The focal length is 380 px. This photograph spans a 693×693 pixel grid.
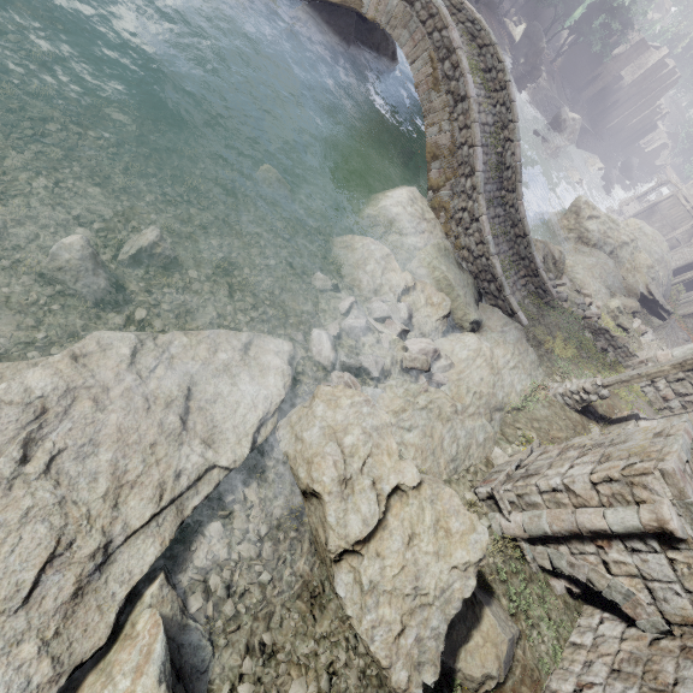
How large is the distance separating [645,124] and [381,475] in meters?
107

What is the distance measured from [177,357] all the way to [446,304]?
7.90 m

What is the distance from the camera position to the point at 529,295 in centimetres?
1625

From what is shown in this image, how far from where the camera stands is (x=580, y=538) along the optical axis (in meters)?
7.16

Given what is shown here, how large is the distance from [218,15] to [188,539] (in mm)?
16446

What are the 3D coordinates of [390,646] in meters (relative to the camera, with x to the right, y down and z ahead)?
(0.53, 3.68, 4.76)

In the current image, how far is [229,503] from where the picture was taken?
6.14 meters

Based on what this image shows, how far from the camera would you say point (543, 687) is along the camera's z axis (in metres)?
6.45

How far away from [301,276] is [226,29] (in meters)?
10.2

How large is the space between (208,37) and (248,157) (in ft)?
16.4

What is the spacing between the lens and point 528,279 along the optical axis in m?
16.5

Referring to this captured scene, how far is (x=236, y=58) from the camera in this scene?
518 inches

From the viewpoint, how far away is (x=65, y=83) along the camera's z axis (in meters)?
8.91

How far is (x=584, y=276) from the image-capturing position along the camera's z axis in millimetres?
20131

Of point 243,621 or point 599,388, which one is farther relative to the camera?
point 599,388

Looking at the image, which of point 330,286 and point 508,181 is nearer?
point 330,286

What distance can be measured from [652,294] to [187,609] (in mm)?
29796

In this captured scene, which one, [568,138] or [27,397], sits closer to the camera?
[27,397]

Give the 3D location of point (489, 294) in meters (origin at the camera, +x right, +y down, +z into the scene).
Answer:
(5.10, -1.88, 13.92)

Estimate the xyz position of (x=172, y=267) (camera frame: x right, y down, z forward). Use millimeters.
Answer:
(-3724, -1685, 8143)

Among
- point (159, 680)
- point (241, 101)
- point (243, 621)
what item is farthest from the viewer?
point (241, 101)

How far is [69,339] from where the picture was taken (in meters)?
6.30

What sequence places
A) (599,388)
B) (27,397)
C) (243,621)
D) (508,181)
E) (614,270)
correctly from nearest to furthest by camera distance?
(27,397) → (243,621) → (599,388) → (508,181) → (614,270)
